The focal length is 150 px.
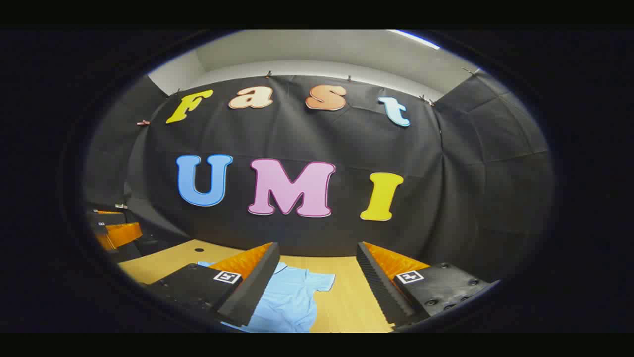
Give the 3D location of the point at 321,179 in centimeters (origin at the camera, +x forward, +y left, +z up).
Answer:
(65.3, -1.6, 5.3)

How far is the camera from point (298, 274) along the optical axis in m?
0.56

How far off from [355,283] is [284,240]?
1.380 feet

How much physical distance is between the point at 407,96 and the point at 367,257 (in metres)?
1.04

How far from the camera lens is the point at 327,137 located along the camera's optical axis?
0.62m

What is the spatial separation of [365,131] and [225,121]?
2.347 ft

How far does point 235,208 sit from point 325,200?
1.446 ft

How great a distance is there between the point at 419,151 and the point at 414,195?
0.28 meters

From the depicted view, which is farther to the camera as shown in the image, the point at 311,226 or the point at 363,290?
the point at 311,226

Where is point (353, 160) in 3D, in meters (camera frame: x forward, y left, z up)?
(0.647, -0.160, 0.152)

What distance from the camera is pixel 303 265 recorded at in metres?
0.67

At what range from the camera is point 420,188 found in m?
0.70

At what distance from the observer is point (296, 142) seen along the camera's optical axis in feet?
2.01

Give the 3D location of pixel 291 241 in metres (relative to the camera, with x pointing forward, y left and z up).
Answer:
(0.705, 0.130, -0.291)

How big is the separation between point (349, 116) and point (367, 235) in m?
0.69

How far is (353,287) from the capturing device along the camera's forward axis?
1.502 ft

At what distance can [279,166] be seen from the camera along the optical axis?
62.9 cm

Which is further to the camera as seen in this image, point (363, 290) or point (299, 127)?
point (299, 127)

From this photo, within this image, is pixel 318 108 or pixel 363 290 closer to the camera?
pixel 363 290

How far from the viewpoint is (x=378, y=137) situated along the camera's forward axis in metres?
0.63

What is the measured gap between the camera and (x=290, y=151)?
619mm
